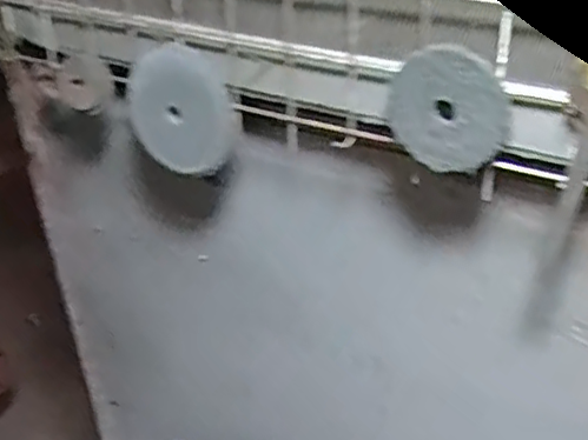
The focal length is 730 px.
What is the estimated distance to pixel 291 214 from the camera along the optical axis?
689 millimetres

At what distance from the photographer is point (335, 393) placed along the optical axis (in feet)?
2.551

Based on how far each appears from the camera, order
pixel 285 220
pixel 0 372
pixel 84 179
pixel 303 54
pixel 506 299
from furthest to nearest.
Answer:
pixel 0 372
pixel 84 179
pixel 285 220
pixel 506 299
pixel 303 54

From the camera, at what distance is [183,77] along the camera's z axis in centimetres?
60.1

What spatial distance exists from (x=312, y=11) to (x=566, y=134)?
0.199 m

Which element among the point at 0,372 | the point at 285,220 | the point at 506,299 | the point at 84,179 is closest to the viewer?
the point at 506,299

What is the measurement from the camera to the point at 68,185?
2.742 feet

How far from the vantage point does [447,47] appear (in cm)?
47.7

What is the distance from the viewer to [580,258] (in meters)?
0.548

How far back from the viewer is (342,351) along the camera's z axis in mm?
754

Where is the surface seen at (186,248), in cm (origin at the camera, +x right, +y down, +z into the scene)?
(-11.6, 3.1, 79.7)

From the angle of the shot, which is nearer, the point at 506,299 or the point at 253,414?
the point at 506,299

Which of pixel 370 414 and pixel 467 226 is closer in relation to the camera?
pixel 467 226

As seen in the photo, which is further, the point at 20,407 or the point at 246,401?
the point at 20,407

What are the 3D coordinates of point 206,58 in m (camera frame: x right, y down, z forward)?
(-0.068, -0.128, 0.579)

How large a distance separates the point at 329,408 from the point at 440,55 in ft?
1.457

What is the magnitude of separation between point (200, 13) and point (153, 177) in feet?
0.667

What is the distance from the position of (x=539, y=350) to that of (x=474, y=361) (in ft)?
0.221

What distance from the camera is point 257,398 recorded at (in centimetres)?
83.4

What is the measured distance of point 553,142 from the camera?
0.476 meters

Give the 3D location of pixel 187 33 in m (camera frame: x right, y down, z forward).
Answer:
(-0.088, -0.155, 0.610)

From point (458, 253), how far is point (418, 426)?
0.217 m

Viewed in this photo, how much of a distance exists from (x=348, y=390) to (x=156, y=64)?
1.266 feet
